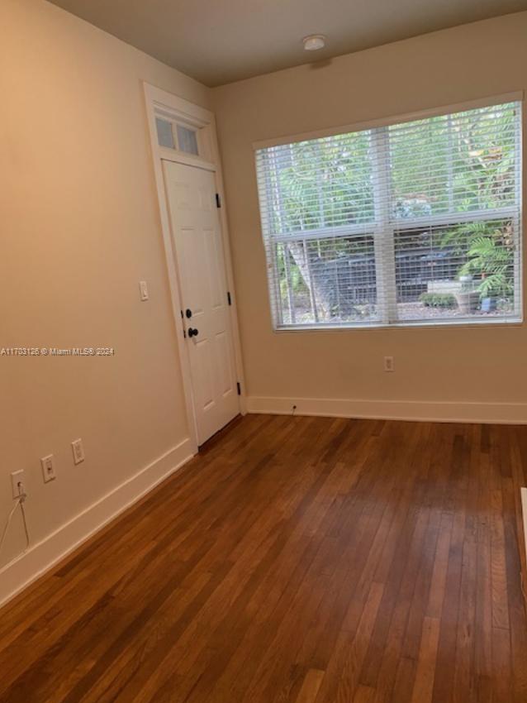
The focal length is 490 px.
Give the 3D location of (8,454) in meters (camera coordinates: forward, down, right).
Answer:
(2.18, 0.46, -1.14)

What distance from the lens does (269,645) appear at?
5.79 ft

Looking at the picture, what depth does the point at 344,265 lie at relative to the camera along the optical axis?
3.83m

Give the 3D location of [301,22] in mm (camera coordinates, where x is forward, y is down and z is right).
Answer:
(2906, -1951, 223)

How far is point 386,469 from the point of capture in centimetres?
304

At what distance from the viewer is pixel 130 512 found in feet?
9.30

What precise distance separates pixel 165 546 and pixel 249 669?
91 centimetres

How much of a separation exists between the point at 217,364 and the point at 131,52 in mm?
2198

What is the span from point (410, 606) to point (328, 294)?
2.49m

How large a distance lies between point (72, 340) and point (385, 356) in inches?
91.7

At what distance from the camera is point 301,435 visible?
3708 millimetres

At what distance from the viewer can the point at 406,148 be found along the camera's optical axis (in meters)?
3.49

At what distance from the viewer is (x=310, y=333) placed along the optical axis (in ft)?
13.2

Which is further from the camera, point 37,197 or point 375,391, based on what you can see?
point 375,391

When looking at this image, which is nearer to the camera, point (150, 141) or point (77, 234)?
point (77, 234)

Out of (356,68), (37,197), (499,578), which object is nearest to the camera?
(499,578)

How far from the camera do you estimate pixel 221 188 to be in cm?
400

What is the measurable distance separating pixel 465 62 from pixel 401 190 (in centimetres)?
87

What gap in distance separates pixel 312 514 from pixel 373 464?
691 mm

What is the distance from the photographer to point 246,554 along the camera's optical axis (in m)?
2.32

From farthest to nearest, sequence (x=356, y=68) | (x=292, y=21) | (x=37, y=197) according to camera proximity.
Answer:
(x=356, y=68) → (x=292, y=21) → (x=37, y=197)

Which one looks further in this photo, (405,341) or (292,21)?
(405,341)

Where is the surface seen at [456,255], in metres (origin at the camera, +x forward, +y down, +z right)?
(3.49, -0.68, 1.38)
